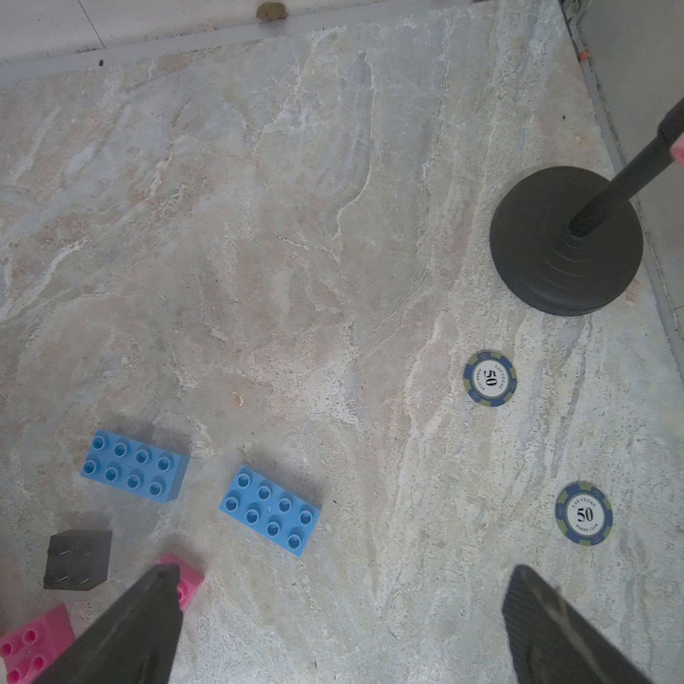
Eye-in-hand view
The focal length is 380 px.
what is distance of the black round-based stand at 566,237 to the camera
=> 29.3 cm
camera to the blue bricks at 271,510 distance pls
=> 26.2 cm
